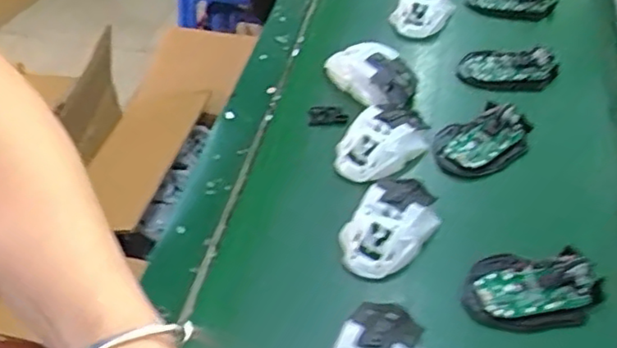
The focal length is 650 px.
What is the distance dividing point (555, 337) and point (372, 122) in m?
0.26

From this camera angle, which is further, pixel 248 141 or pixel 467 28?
pixel 467 28

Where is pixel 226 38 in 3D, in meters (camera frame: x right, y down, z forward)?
(-0.222, -0.367, 1.763)

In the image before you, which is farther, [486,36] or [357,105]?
[486,36]

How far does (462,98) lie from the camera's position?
2.346 ft

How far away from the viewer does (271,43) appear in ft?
2.59

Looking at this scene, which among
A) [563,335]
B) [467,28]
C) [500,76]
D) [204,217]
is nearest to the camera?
[563,335]

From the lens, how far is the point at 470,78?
741 millimetres

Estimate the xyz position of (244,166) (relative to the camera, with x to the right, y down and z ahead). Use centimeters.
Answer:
(-6.5, -0.8, 65.1)

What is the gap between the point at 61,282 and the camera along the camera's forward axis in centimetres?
25.3

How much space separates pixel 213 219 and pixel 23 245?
338mm

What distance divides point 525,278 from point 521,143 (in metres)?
0.18

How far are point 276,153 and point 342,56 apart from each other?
13.8 cm

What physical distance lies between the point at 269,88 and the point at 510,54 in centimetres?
28.6

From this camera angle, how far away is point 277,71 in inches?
30.25

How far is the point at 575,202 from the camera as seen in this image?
714 mm

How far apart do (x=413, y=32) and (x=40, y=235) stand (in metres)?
0.62

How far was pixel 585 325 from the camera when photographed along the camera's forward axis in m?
0.53

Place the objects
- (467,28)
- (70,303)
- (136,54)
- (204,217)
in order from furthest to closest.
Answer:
(136,54) > (467,28) > (204,217) > (70,303)

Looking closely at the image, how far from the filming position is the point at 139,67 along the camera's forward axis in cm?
191.0

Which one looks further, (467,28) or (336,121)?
(467,28)

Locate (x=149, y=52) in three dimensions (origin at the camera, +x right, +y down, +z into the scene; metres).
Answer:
(-0.459, -0.352, 1.874)

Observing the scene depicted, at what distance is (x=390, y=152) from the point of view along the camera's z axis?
633 millimetres
